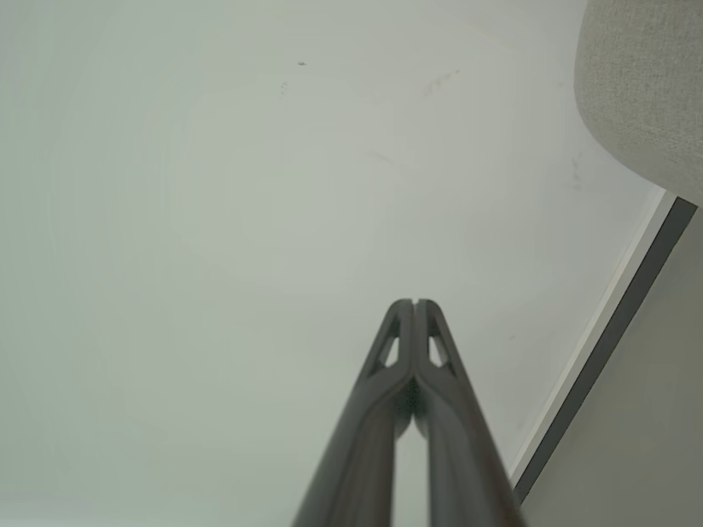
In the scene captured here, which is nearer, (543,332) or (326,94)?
(326,94)

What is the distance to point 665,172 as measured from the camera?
26.5 cm

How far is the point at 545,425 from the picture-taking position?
732mm

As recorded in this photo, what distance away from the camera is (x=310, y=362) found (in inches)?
27.84

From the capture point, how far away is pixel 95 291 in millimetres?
672

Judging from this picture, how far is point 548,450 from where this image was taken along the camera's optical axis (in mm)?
767

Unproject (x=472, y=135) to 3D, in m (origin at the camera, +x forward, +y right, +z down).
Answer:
(0.531, 0.156, -0.168)

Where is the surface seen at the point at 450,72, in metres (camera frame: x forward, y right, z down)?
(0.502, 0.120, -0.232)

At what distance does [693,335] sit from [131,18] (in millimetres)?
817

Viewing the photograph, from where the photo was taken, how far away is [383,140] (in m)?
0.544

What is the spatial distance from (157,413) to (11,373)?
23.5 centimetres

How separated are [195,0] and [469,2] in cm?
30.5

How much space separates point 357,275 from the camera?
63.1 centimetres

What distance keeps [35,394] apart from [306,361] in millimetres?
471

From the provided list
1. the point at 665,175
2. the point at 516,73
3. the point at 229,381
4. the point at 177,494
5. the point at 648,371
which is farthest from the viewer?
the point at 177,494

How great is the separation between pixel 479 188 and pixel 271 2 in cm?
32.8

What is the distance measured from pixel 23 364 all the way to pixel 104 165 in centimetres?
39.7

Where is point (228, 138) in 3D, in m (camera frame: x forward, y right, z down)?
(0.560, -0.153, -0.157)

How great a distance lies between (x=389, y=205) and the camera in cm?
58.0

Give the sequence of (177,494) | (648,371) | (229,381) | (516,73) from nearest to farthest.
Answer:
1. (516,73)
2. (648,371)
3. (229,381)
4. (177,494)

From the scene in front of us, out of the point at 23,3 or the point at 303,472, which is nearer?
the point at 23,3

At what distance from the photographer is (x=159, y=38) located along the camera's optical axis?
517mm

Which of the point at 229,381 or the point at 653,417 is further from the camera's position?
the point at 229,381
